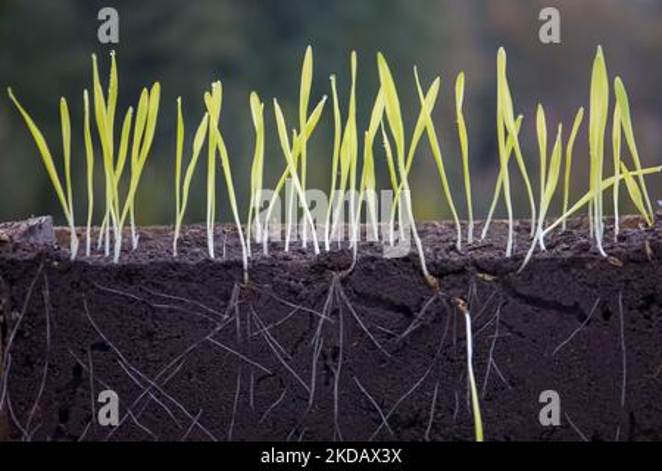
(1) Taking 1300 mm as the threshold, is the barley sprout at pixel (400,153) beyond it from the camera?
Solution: No
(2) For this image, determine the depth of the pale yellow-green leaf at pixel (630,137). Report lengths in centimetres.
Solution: About 63.6 cm
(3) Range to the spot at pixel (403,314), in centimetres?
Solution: About 60.2 cm
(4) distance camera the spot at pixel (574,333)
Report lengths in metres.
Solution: About 0.601 m
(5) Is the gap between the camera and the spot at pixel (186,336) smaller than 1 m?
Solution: Yes
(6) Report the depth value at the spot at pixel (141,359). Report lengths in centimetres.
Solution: About 60.9 cm
